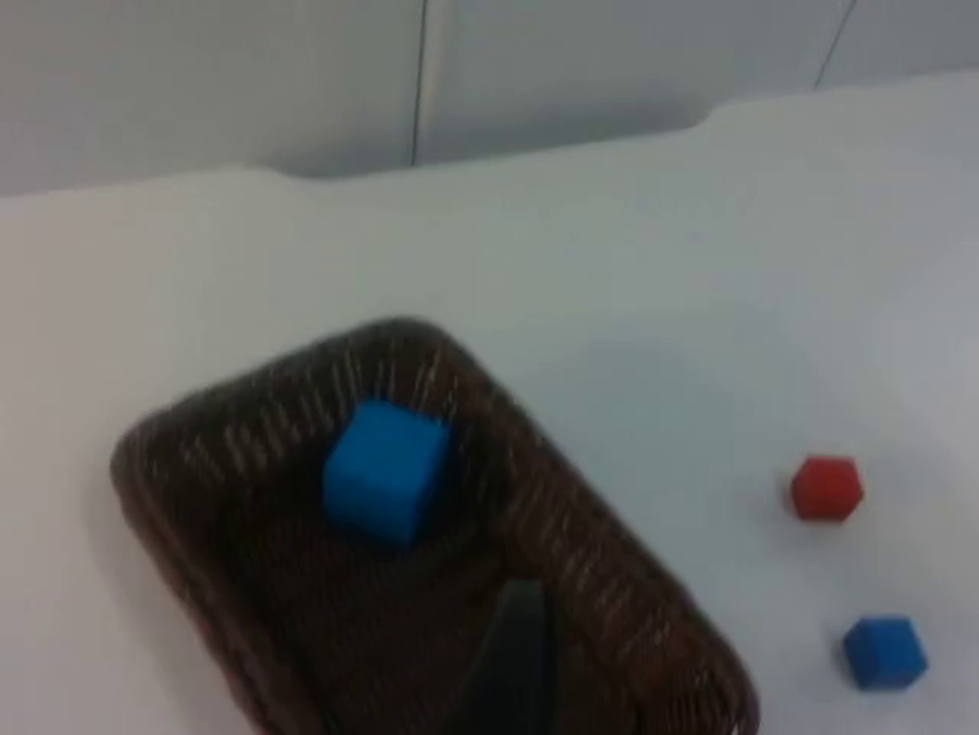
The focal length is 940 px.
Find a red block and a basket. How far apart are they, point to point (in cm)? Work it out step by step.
Red block: at (826, 487), depth ≈ 54.7 cm
Basket: at (614, 536), depth ≈ 45.5 cm
Difference across the image ≈ 13.5 cm
Depth difference = 54.7 - 45.5 = 9.2 cm
Distance = √(difference across the image² + depth difference²) = √(13.5² + 9.2²) = 16.3 cm
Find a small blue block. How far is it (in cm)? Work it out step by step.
Location: (884, 651)
Edge pixels: (884, 616), (884, 691)
Size in the image = 691 - 616 = 75 px
Real size ≈ 3.8 cm
Depth = focal length × real size / size in the image = 940 × 3.8 / 75 = 47.6 cm
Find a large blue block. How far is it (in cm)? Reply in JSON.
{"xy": [384, 470], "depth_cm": 46.6}
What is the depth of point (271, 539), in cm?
49.8
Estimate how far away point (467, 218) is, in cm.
70.4
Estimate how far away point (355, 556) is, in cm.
49.7
